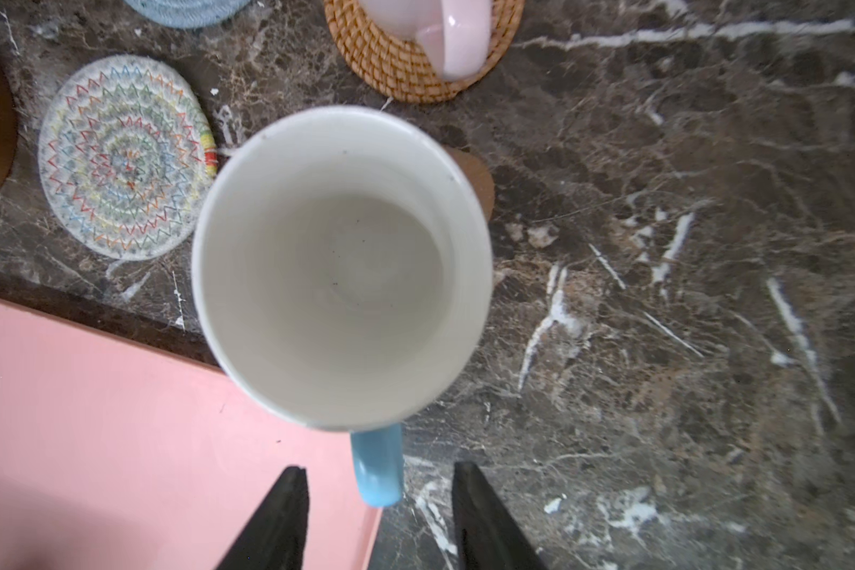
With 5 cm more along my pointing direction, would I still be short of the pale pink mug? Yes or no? Yes
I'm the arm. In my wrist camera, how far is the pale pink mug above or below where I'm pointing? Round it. 12 cm up
